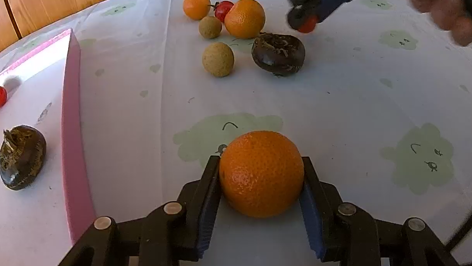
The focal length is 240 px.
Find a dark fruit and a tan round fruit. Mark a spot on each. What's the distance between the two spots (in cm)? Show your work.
Dark fruit: pixel (278, 53), depth ≈ 17.0 cm
Tan round fruit: pixel (218, 57), depth ≈ 17.7 cm
Gap across the image ≈ 4.5 cm
Depth gap = 17.7 - 17.0 = 0.7 cm
Distance = √(gap across the image² + depth gap²) = √(4.5² + 0.7²) = 4.6 cm
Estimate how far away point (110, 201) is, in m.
0.10
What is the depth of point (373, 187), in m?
0.11
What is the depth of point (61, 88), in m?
0.17
